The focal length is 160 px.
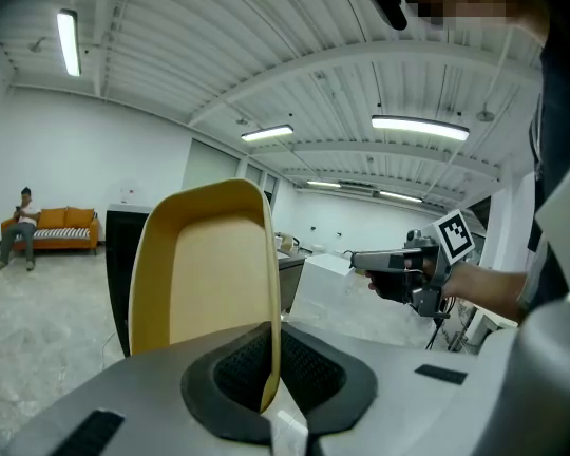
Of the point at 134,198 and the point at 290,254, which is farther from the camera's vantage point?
the point at 134,198

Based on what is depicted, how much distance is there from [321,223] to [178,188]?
14.913ft

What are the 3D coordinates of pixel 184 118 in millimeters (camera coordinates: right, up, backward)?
(-2131, 2454, -2771)

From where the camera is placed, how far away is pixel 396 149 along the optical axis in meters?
2.44

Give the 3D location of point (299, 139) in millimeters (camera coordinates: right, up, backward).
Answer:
(341, 2016, -3448)

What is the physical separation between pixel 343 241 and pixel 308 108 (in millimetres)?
4165

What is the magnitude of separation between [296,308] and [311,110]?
306.3 cm

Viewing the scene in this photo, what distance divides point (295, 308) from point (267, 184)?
4.19m

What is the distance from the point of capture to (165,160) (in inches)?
110.28

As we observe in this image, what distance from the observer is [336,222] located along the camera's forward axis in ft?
17.93

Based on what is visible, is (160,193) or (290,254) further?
(160,193)

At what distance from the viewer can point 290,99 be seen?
2162 millimetres

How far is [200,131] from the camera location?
10.358ft

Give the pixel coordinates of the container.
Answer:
(210,282)

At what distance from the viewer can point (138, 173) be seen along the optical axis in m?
2.38

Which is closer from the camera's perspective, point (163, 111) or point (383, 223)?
point (163, 111)

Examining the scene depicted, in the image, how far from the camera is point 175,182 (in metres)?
3.10

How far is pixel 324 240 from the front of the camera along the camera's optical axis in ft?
18.48
